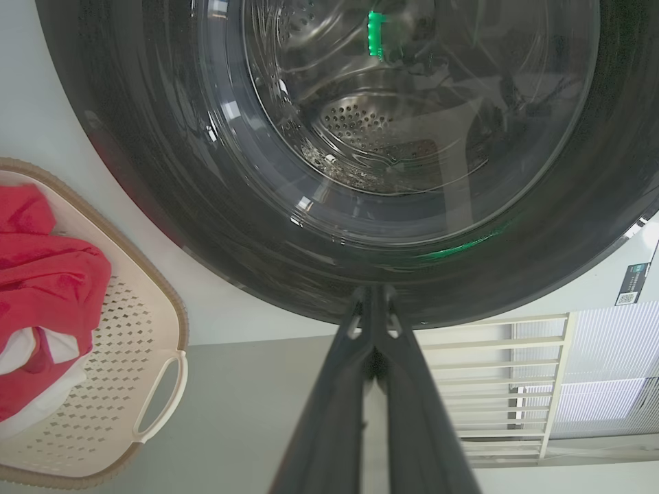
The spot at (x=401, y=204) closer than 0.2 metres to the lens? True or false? False.
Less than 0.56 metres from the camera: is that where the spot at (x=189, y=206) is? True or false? True.
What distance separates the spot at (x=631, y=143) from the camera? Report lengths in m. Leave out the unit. 0.217
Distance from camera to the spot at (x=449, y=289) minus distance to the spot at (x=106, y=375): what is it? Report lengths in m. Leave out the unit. -0.117
